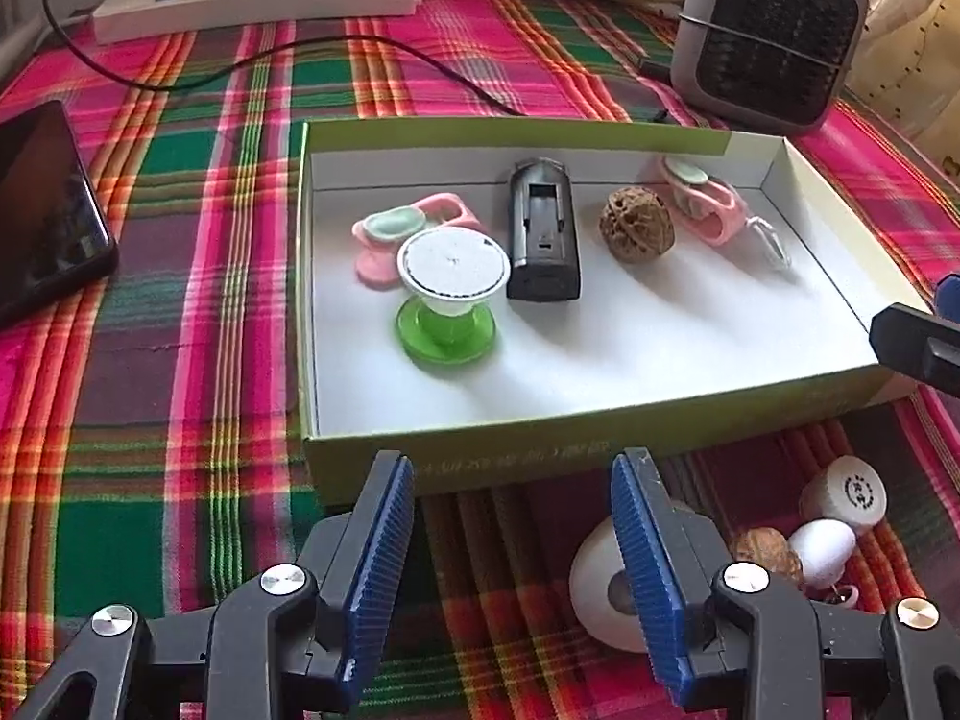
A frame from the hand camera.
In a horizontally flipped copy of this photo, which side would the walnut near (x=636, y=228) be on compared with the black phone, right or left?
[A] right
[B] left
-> B
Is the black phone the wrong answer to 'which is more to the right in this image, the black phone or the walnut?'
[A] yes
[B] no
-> A
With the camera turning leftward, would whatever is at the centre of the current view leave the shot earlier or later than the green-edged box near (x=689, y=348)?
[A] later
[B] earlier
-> A
